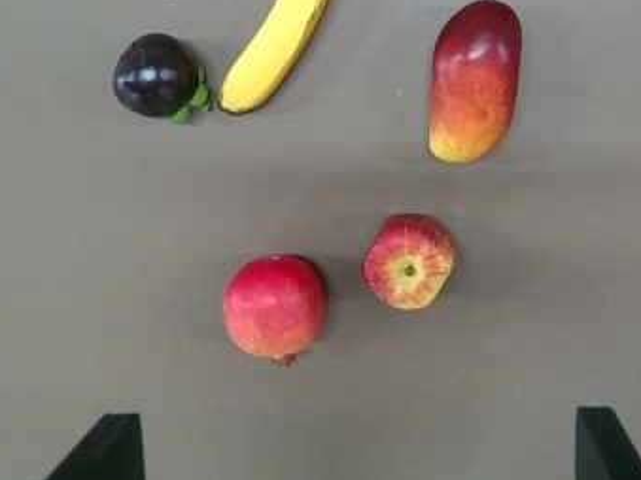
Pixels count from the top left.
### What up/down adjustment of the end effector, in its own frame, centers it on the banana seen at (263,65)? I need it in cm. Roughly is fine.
Shift 9 centimeters up.

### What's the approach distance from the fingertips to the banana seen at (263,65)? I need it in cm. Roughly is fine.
Roughly 38 centimeters ahead of the tips.

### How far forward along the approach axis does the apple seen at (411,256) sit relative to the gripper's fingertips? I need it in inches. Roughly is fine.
I'd say 15 inches.

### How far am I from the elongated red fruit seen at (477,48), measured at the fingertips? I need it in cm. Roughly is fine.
I estimate 38 centimeters.

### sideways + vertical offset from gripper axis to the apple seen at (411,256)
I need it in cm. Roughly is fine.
Shift 1 centimeter right and 5 centimeters down.

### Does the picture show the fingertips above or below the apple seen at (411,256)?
The fingertips appear below the apple seen at (411,256) in the picture.

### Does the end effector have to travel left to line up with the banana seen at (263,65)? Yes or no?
Yes

